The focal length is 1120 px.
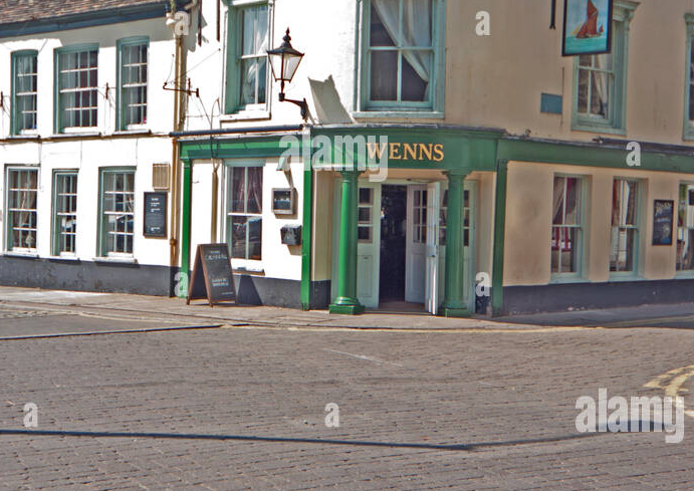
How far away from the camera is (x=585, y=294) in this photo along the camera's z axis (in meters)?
21.7

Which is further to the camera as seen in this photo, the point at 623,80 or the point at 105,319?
the point at 623,80

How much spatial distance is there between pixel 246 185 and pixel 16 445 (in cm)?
1316

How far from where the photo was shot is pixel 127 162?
23255 mm

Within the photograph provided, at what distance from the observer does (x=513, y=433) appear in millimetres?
9303

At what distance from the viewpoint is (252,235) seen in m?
20.8

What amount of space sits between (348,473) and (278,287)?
12.8m

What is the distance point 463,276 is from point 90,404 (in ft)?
34.0

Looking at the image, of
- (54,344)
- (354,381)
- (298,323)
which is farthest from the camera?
(298,323)

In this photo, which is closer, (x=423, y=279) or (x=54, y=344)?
(x=54, y=344)

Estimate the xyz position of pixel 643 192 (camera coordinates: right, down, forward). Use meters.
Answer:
(6.03, -1.09, 22.85)

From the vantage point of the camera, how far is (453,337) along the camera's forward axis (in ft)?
54.4

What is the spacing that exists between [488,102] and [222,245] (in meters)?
5.61

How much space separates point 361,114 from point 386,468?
39.6 feet

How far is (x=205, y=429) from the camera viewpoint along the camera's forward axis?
910cm

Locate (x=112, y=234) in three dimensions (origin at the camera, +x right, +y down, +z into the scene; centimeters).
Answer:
(-500, -24, 2386)

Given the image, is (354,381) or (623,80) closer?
(354,381)

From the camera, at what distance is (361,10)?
19407mm

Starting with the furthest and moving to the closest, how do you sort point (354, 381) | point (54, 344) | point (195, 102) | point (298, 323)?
1. point (195, 102)
2. point (298, 323)
3. point (54, 344)
4. point (354, 381)

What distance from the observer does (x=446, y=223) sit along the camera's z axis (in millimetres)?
19647

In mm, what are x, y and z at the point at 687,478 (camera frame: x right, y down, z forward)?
(2324, 1588, 7741)

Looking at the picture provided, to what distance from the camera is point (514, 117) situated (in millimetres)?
20042

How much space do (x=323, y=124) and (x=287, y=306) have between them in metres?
3.35
